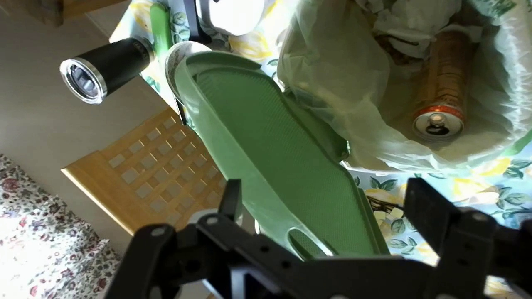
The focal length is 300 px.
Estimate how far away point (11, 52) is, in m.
1.268
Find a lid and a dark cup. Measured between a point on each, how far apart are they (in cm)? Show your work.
Lid: pixel (274, 145), depth ≈ 27.9 cm
Dark cup: pixel (108, 68), depth ≈ 59.9 cm
Offset in the image plane ≈ 35.7 cm
Depth offset = 59.9 − 27.9 = 32.0 cm
Total distance = √(offset in the image plane² + depth offset²) = √(35.7² + 32.0²) = 47.9 cm
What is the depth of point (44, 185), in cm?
122.0
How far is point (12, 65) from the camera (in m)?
1.262
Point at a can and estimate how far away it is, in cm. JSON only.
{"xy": [442, 87], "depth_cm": 36.1}
